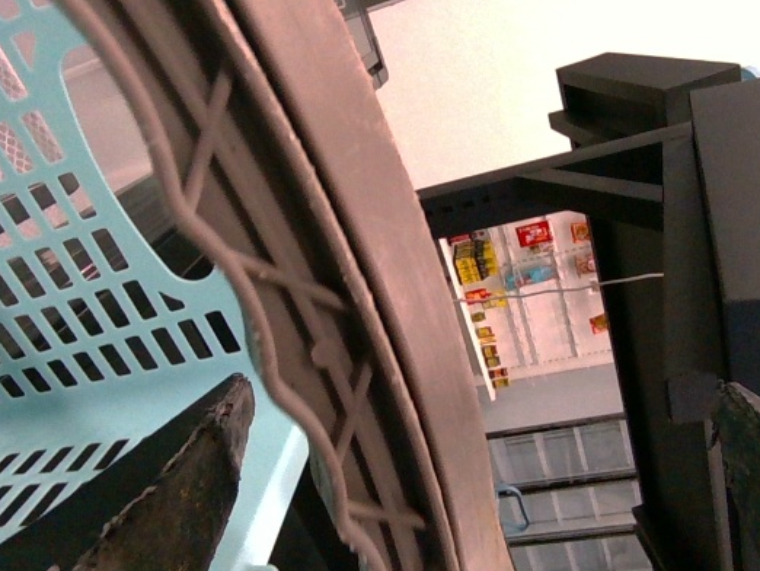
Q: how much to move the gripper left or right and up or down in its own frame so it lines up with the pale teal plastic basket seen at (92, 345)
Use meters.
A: Left 0.177 m / down 0.104 m
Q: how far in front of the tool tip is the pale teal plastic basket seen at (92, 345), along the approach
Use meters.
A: 0.154 m
